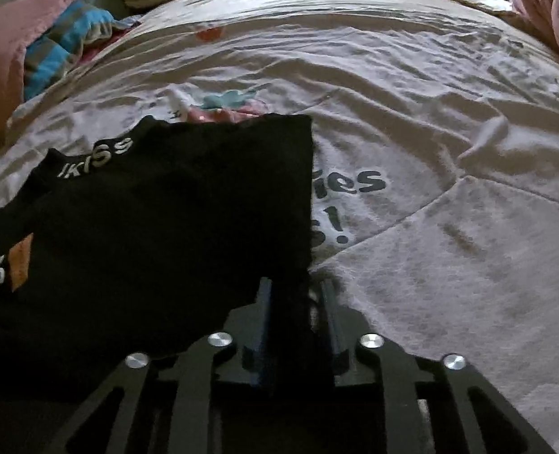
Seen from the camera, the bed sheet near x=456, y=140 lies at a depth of 15.7 cm.
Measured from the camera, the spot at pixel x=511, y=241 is 11.5 cm away.
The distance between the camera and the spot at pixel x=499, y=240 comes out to 11.8 cm.
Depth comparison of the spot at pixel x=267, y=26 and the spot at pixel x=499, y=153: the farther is the spot at pixel x=267, y=26.
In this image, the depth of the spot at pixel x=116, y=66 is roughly 35.6 cm.
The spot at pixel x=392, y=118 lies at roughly 17.9 cm from the camera.
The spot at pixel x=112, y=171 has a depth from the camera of 19.7 cm.
